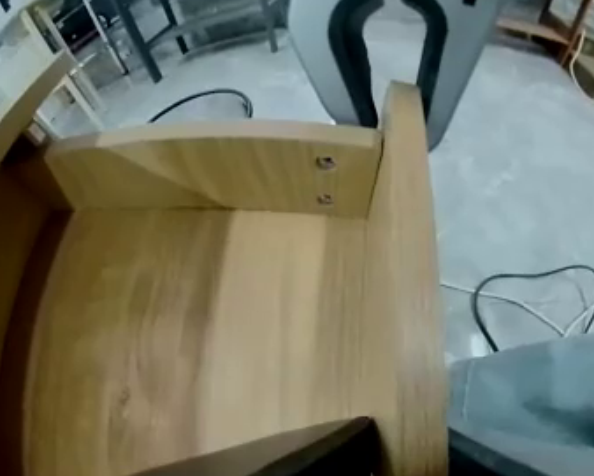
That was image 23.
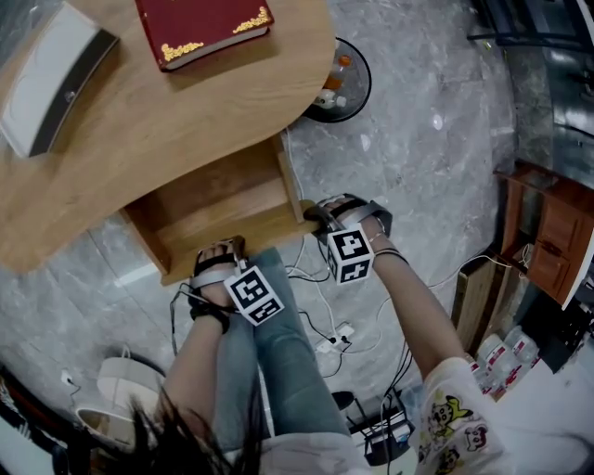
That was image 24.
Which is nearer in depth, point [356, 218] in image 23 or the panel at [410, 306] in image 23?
panel at [410, 306] in image 23
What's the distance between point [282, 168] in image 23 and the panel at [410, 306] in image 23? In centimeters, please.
10.7
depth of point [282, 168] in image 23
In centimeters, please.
15.3
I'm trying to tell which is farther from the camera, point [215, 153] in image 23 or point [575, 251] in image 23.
point [575, 251] in image 23
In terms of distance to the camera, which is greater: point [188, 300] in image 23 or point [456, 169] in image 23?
point [456, 169] in image 23
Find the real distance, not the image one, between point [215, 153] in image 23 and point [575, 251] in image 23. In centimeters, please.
66.8
